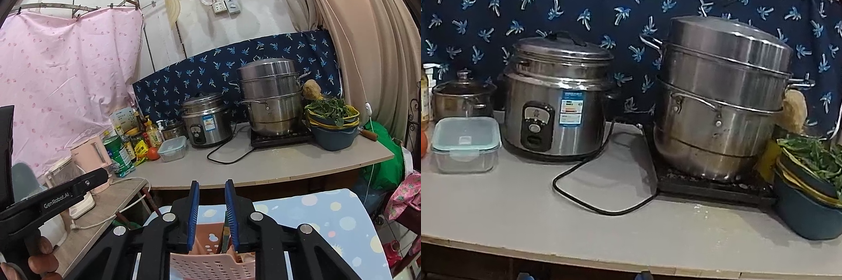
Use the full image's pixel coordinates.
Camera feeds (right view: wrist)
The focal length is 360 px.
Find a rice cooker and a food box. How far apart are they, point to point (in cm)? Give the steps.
Rice cooker: pixel (557, 102), depth ≈ 72.5 cm
Food box: pixel (466, 145), depth ≈ 68.8 cm
Difference in the image plane ≈ 20.2 cm
Depth difference = 72.5 − 68.8 = 3.7 cm
Distance = √(difference in the image plane² + depth difference²) = √(20.2² + 3.7²) = 20.5 cm
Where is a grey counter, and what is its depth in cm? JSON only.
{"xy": [642, 230], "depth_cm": 61.3}
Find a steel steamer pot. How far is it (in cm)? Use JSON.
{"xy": [723, 102], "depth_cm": 62.5}
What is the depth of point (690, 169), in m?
0.721
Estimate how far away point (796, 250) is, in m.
0.604
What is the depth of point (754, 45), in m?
0.569
